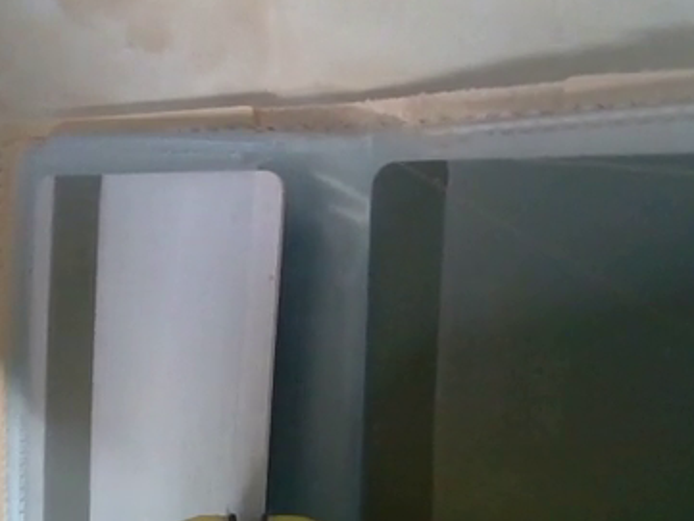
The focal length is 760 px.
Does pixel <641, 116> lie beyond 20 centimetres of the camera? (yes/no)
no
